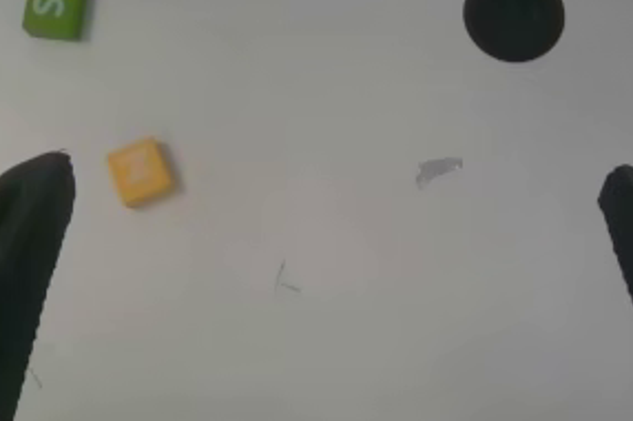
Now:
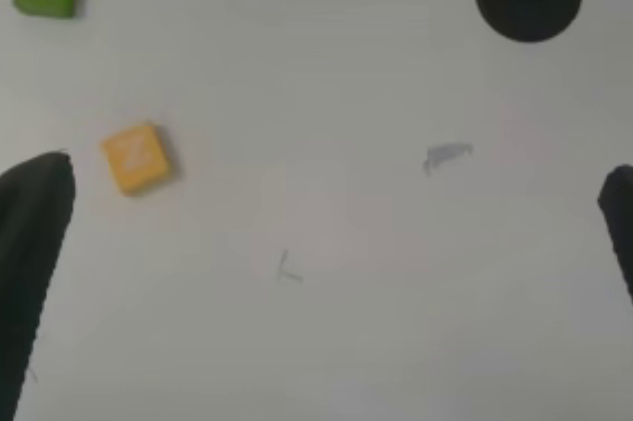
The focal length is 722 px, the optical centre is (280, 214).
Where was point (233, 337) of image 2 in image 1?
[233, 346]
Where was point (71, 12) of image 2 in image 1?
[78, 35]
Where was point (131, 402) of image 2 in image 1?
[134, 409]
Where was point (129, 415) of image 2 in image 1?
out of view
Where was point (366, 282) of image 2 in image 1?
[361, 292]
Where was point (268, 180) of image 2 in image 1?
[267, 194]
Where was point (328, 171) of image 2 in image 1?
[324, 186]
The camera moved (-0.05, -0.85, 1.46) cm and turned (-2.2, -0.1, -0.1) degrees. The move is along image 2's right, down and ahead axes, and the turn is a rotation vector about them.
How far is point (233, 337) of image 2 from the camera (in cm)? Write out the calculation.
In image 1: (233, 346)
Lens distortion: small
Corrected for the turn = (233, 346) rotated by (2.2, 0.1, 0.1) degrees = (234, 317)
Disparity in y = 317 - 337 = -20 px
Pixels from centre = 317 - 214 = 103 px
Depth = (focal length * move down - pixels from centre * move ahead) / disparity = (722 * (-0.85) - 103 * 1.46) / (-20) = (-613.7 - 150.38) / (-20) = -764.08 / (-20) = 38.2 cm
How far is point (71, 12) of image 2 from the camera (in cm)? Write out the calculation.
In image 1: (78, 35)
Lens distortion: small
Corrected for the turn = (78, 35) rotated by (2.2, 0.1, 0.1) degrees = (78, 5)
Disparity in x = 78 - 71 = 7 px, too small to triangulate
Estimated depth: about 39.6 cm
